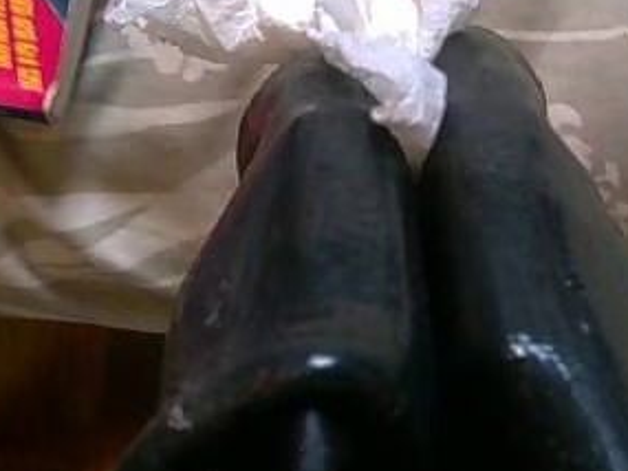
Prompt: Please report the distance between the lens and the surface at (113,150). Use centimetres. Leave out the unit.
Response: 27.4

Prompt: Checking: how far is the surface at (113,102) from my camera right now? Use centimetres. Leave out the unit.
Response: 26.7

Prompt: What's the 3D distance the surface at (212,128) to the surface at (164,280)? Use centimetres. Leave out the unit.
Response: 5.9

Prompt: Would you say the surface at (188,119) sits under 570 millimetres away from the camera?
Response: Yes

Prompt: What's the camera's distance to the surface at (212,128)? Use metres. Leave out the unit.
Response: 0.270

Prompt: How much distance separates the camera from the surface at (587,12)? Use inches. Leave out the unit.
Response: 10.2

